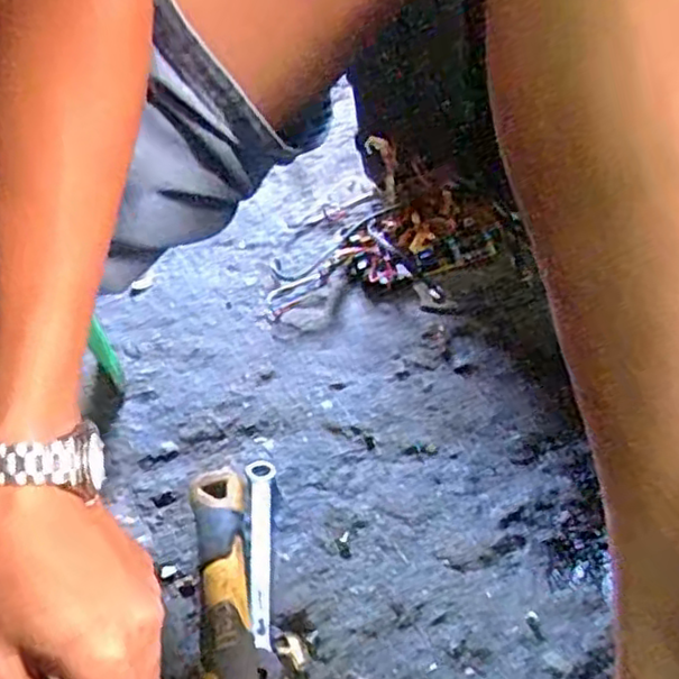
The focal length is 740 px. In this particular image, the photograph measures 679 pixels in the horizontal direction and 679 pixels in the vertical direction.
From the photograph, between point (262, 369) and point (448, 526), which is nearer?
point (448, 526)

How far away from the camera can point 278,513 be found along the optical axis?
1.576 ft

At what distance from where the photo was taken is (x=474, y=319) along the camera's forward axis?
2.065 ft

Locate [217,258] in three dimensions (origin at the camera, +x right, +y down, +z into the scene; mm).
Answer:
(-128, -83, 781)

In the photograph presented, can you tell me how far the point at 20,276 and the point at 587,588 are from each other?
33.5cm

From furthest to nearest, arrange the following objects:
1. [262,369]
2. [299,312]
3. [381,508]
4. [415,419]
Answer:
[299,312]
[262,369]
[415,419]
[381,508]

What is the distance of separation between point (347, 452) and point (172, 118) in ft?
0.813

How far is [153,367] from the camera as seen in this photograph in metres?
0.636

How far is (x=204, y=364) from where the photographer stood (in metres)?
0.624

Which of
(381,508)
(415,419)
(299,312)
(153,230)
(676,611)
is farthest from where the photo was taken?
(299,312)

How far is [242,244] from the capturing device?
0.803 m

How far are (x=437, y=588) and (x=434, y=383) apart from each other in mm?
194

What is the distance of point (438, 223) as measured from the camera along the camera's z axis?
0.697 m

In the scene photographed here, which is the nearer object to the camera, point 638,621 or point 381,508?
point 638,621

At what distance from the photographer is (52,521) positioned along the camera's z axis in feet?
1.005

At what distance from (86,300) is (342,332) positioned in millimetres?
335

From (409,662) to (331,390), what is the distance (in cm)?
24.5

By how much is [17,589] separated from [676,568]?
0.877 feet

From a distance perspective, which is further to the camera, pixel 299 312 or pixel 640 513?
pixel 299 312

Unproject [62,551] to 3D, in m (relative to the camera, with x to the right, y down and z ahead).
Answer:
(-0.116, 0.089, 0.301)

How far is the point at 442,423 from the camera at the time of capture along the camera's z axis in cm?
53.8

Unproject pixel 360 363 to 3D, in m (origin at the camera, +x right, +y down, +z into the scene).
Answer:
(0.017, 0.020, 0.605)

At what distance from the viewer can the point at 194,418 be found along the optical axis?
0.568m
